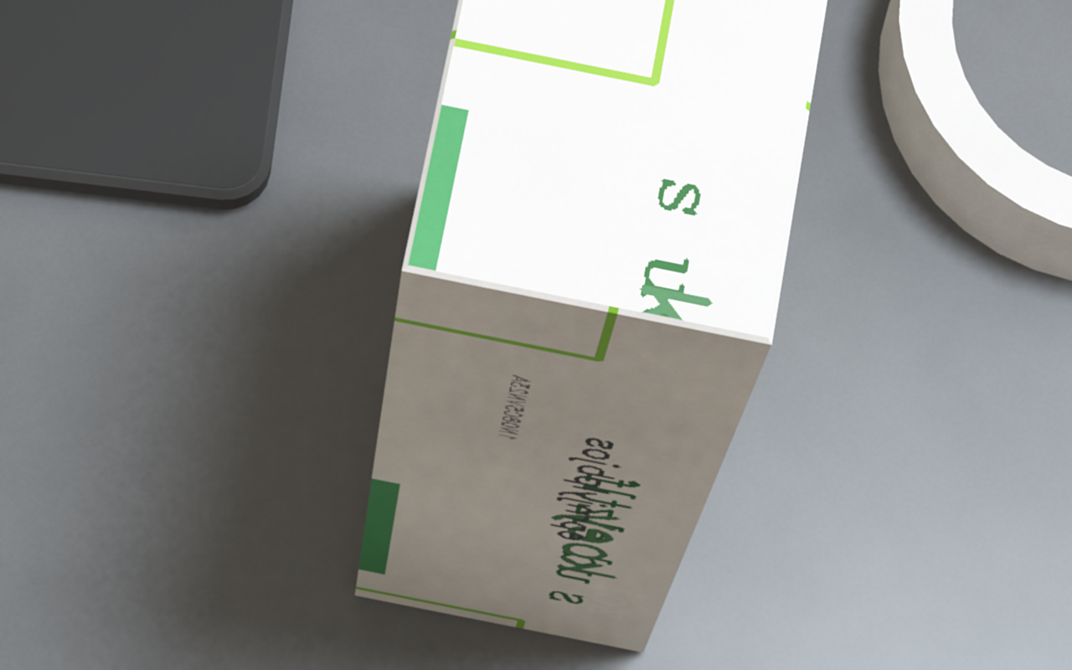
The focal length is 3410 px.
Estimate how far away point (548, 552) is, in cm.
65.1
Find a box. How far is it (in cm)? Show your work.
Pixel: (584, 303)
Edge pixels: (401, 272), (772, 332)
Size in the image = √((772 - 401)² + (332 - 272)²) = 376 px
Actual size ≈ 6.0 cm
Distance = focal length · actual size / size in the image = 3410 · 6.0 / 376 = 54.4 cm
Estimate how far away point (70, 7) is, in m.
0.73
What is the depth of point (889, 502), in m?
0.71
